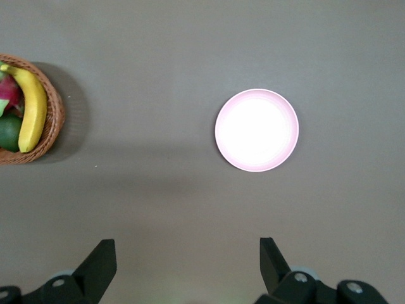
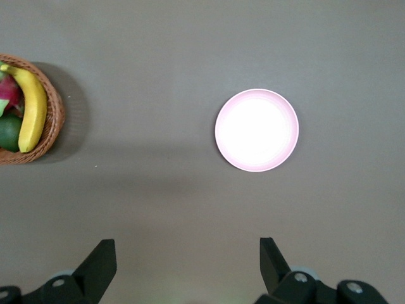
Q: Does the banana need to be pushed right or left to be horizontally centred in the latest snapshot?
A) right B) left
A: A
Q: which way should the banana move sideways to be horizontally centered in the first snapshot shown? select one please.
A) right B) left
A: A
